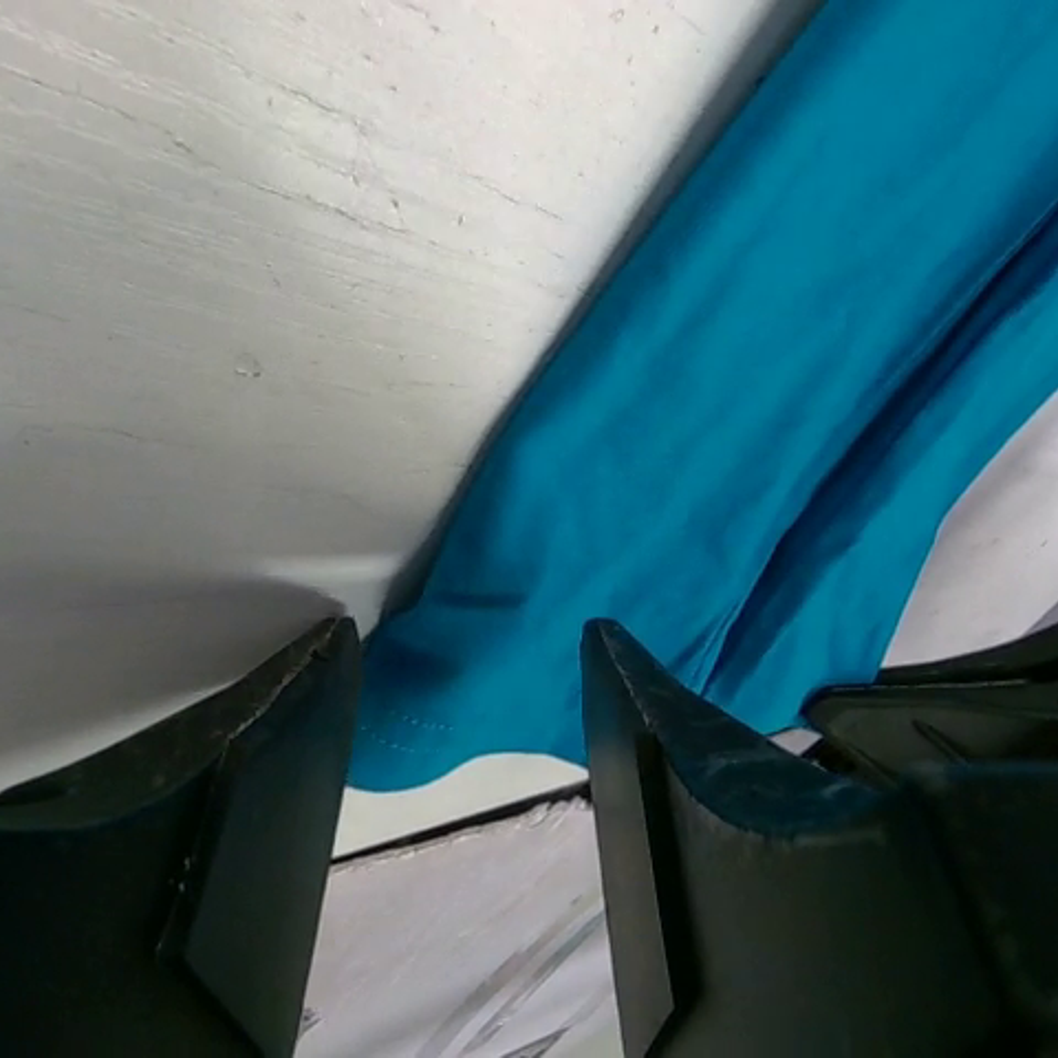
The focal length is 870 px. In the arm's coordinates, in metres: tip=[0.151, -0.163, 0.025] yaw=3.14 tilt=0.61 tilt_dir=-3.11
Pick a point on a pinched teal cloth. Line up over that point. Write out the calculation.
Pinched teal cloth: pixel (955, 186)
Going straight down, the gripper lands at: (443, 608)
Gap right in the picture ≈ 0.112 m
Gap up in the picture ≈ 0.046 m
Picture right, in the arm's axes = (cos(yaw), sin(yaw)) = (cos(3.14), sin(3.14)) = (-1.000, 0.002)
Picture up, in the arm's axes = (-sin(yaw), cos(yaw)) = (-0.002, -1.000)
Move = gap right × picture right + gap up × picture up = 0.112 × (-1.000, 0.002) + 0.046 × (-0.002, -1.000) = (-0.112, -0.046) m
Goal = tip + move = (0.151, -0.163) + (-0.112, -0.046) = (0.039, -0.209) m
Length of the move = √((-0.112)² + (-0.046)²) = 0.121 m
Already lined up (within 0.02 m)? 0.121 ≥ 0.02, so no
